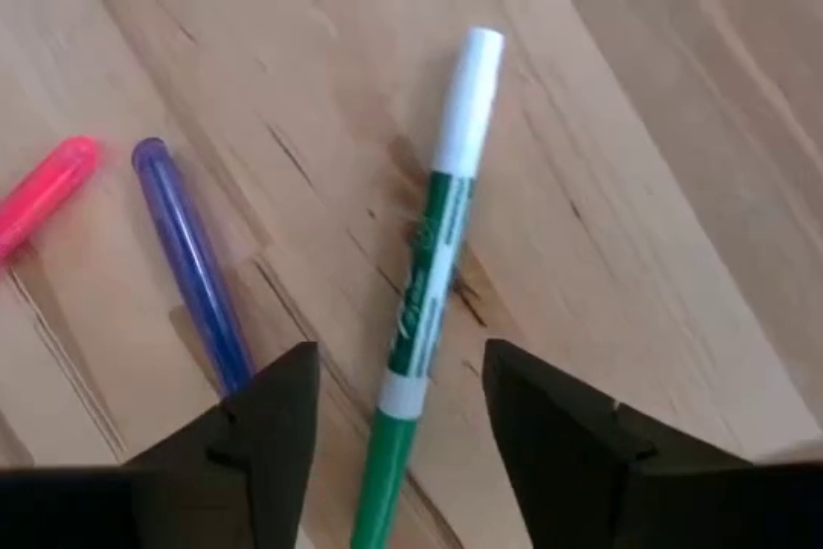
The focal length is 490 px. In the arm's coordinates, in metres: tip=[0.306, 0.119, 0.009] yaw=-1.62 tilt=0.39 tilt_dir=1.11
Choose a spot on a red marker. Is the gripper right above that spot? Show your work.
Red marker: pixel (3, 229)
Going straight down, the gripper lands at: (416, 347)
Error right in the picture ≈ -0.129 m
Error up in the picture ≈ 0.023 m
Picture right, in the arm's axes = (cos(yaw), sin(yaw)) = (cos(-1.62), sin(-1.62)) = (-0.049, -0.999)
Picture up, in the arm's axes = (-sin(yaw), cos(yaw)) = (0.999, -0.049)
Move = error right × picture right + error up × picture up = -0.129 × (-0.049, -0.999) + 0.023 × (0.999, -0.049) = (0.029, 0.128) m
Target = tip + move = (0.306, 0.119) + (0.029, 0.128) = (0.335, 0.247) m
Length of the move = √(0.029² + 0.128²) = 0.131 m
Lined up (within 0.02 m)? 0.131 ≥ 0.02, so no
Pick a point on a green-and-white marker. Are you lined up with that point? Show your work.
Green-and-white marker: pixel (477, 69)
Going straight down, the gripper lands at: (416, 347)
Error right in the picture ≈ 0.010 m
Error up in the picture ≈ 0.062 m
Picture right, in the arm's axes = (cos(yaw), sin(yaw)) = (cos(-1.62), sin(-1.62)) = (-0.049, -0.999)
Picture up, in the arm's axes = (-sin(yaw), cos(yaw)) = (0.999, -0.049)
Move = error right × picture right + error up × picture up = 0.010 × (-0.049, -0.999) + 0.062 × (0.999, -0.049) = (0.061, -0.013) m
Target = tip + move = (0.306, 0.119) + (0.061, -0.013) = (0.367, 0.106) m
Length of the move = √(0.061² + (-0.013)²) = 0.062 m
Lined up (within 0.02 m)? 0.062 ≥ 0.02, so no
